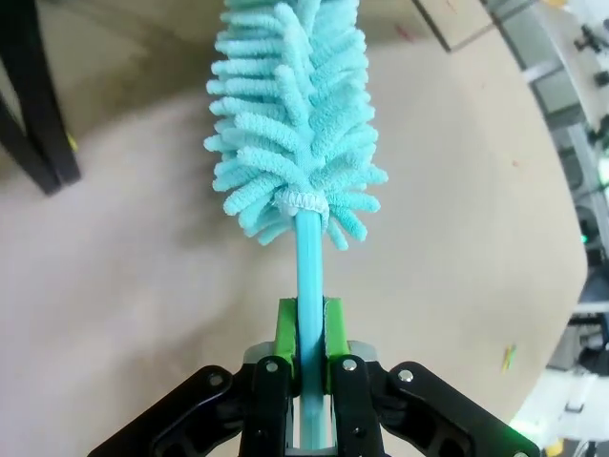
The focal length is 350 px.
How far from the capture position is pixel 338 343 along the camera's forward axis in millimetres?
120

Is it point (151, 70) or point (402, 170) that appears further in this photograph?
point (402, 170)

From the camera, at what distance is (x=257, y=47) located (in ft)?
0.453

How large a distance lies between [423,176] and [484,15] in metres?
0.374

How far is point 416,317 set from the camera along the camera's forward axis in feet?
0.872

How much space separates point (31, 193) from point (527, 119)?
0.570 metres

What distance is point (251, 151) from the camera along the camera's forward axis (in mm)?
122

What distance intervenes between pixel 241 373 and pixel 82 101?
0.187 m

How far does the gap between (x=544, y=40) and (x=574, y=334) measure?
1952mm

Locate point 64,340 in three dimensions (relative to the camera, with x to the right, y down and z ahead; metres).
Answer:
(-0.135, 0.062, 0.155)

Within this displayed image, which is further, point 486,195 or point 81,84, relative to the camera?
point 486,195

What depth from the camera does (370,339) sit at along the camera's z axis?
24.3 centimetres

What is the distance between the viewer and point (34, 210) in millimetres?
156

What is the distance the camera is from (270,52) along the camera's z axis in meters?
0.139

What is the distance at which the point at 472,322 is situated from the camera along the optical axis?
29.8 cm

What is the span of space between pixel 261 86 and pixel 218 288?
0.393 ft

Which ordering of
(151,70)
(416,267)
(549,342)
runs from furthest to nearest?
(549,342) > (416,267) > (151,70)

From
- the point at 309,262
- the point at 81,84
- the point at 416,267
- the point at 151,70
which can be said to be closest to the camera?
the point at 309,262

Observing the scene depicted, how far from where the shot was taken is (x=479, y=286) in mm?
309

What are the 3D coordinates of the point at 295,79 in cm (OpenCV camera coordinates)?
(-0.4, -6.1, 13.2)

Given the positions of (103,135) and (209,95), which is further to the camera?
(209,95)

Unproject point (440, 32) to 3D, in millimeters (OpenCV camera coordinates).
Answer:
(164, -238, 352)

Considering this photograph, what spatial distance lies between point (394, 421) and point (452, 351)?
21.9cm
